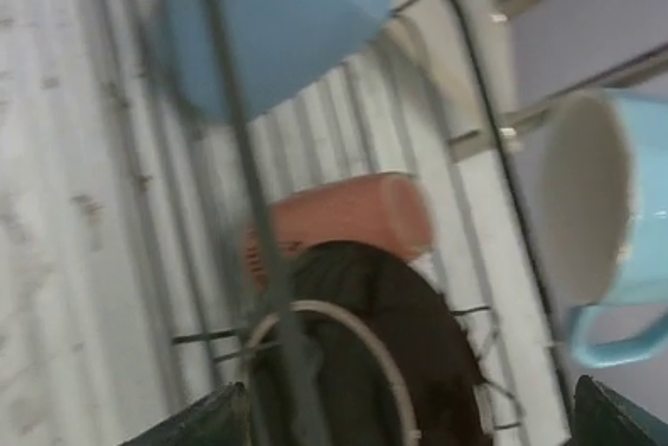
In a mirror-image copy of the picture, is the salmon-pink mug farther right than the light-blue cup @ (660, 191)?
yes

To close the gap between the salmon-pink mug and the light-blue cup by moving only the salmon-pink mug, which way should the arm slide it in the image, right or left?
right

